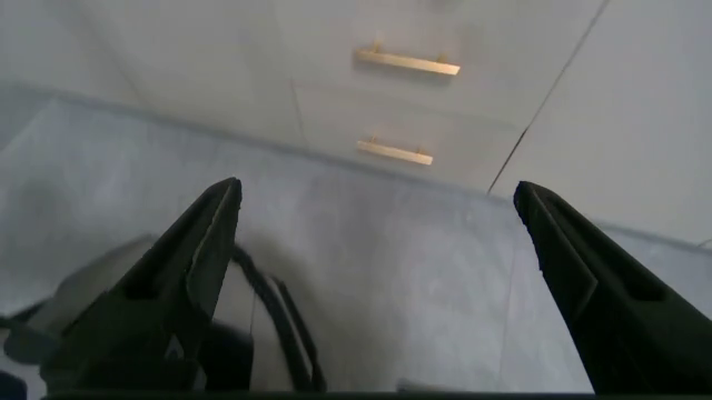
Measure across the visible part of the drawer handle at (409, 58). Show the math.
Real size ≈ 14.2 cm
Edge pixels: (358, 49), (460, 67)
Size in pixels = √((460 - 358)² + (67 - 49)²) = 104 px
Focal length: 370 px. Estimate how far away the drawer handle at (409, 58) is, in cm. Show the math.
Distance from the camera = focal length · real size / size in pixels = 370 · 14.2 / 104 = 50.5 cm
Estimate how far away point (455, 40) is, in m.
0.46
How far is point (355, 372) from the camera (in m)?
0.72
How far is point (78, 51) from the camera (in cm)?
73.2
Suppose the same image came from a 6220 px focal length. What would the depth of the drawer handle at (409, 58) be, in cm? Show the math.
Distance from the camera = focal length · real size / size in pixels = 6220 · 14.2 / 104 = 849.3 cm
